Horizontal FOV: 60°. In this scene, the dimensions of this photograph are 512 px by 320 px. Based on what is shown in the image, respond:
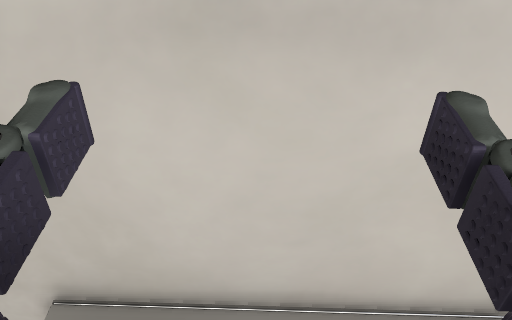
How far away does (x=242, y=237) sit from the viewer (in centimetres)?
62.9

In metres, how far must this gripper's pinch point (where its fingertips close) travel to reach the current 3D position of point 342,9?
0.32

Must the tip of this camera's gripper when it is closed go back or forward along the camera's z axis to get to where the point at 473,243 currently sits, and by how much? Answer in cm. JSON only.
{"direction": "back", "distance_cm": 3.2}

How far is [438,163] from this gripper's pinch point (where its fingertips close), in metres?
0.06

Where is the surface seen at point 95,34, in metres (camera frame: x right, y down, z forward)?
(-0.161, -0.126, 0.444)

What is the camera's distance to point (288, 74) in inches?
18.35

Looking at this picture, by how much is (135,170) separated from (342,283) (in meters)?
0.36

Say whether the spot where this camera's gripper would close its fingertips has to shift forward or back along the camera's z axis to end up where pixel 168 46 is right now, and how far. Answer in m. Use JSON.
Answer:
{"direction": "forward", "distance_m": 0.310}

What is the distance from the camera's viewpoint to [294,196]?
1.891ft

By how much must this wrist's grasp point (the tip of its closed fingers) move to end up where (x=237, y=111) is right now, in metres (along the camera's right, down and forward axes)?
(-0.021, -0.041, 0.357)

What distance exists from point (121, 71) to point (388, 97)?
0.29m

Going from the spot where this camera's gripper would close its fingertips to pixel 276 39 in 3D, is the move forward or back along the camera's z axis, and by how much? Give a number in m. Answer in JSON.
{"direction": "forward", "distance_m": 0.303}

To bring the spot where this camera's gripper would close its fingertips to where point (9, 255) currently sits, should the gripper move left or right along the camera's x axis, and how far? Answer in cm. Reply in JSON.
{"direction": "left", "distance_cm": 5.6}

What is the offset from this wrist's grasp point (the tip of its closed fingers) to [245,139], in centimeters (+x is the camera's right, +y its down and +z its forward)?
(-1.3, -1.0, 38.1)

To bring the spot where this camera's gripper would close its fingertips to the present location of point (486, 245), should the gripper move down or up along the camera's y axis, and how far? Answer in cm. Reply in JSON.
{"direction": "down", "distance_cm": 3.4}

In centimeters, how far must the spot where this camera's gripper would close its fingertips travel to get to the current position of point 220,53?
33.0

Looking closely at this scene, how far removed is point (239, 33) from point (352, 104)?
14.7cm

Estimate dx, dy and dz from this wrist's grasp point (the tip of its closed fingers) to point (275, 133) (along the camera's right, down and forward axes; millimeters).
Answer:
(22, -17, 375)

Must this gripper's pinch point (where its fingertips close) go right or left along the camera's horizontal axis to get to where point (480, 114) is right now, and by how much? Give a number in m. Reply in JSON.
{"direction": "right", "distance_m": 0.061}

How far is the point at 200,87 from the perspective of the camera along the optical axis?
0.48 m
